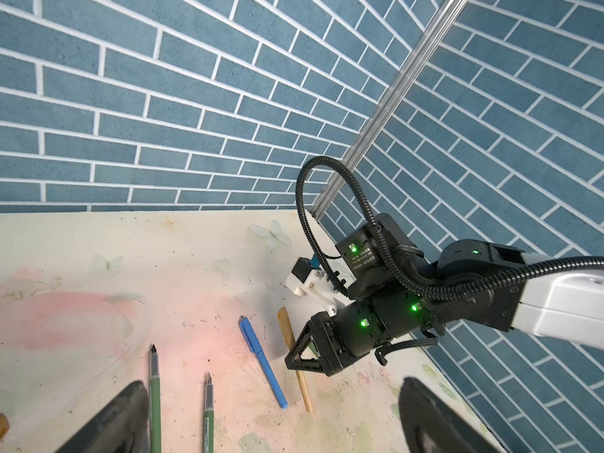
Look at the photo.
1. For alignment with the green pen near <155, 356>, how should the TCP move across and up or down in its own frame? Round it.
left 15 cm; down 20 cm
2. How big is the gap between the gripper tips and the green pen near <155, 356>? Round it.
31 cm
